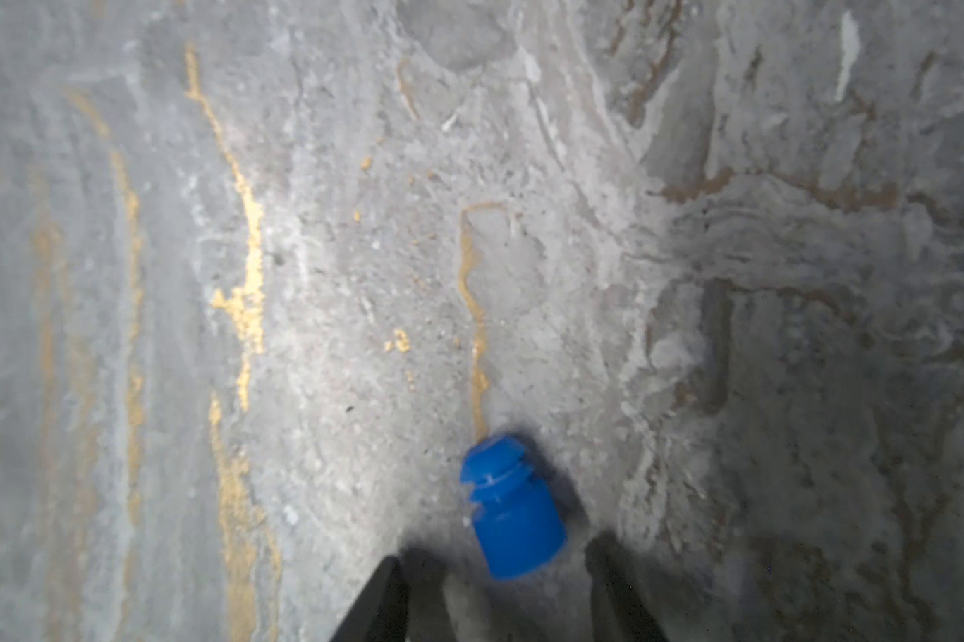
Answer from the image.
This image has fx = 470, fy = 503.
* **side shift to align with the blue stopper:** 0.002 m to the right
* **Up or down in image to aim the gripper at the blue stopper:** up
